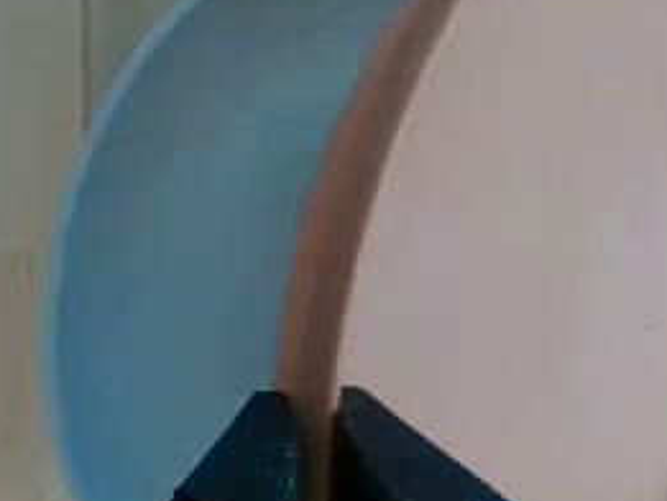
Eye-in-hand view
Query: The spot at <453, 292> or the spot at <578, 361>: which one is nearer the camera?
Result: The spot at <453, 292>
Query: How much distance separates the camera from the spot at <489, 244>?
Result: 0.156 metres
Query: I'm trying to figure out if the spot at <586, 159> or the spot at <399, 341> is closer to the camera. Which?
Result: The spot at <399, 341>
